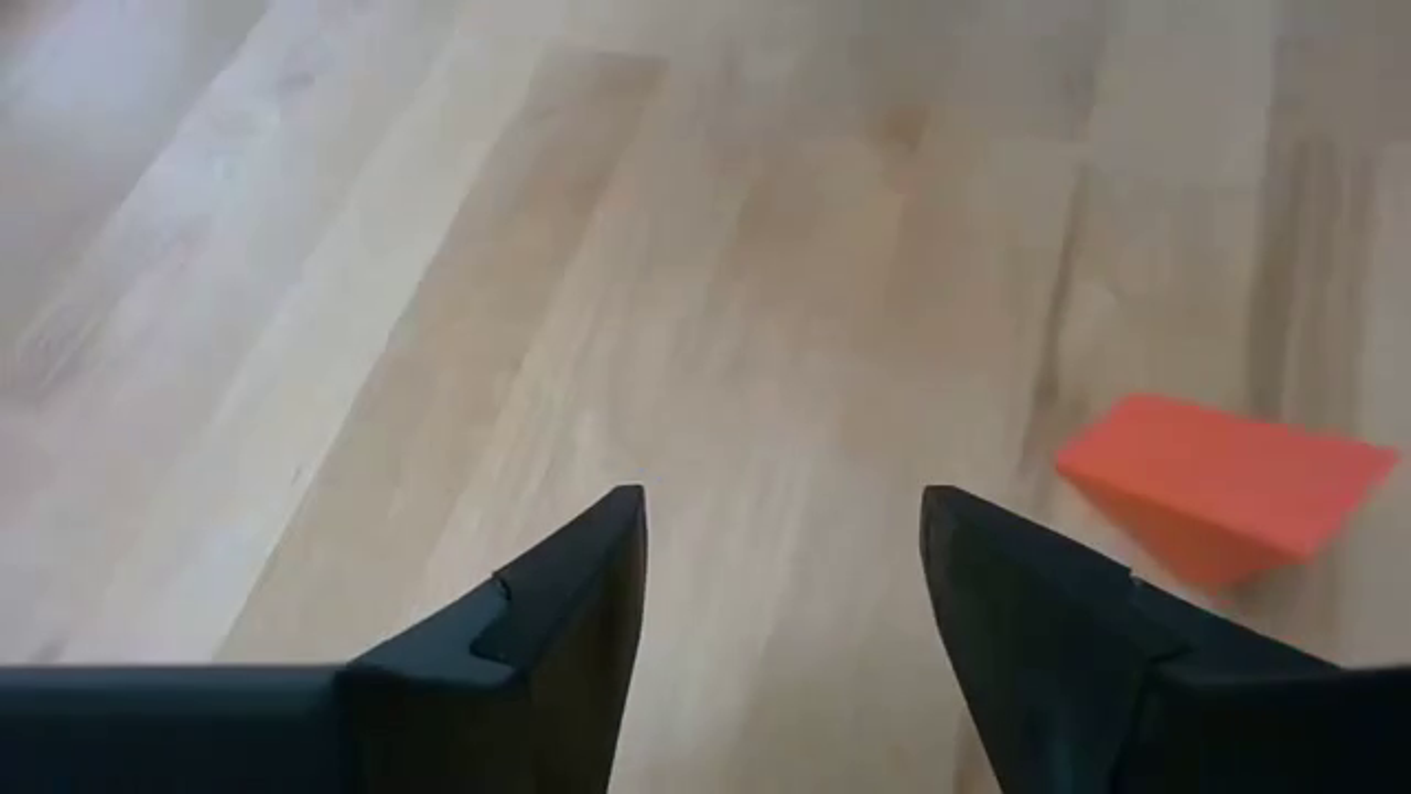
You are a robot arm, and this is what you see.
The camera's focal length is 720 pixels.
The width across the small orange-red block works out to 1.5 inches.
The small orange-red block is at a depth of 5.5 inches.
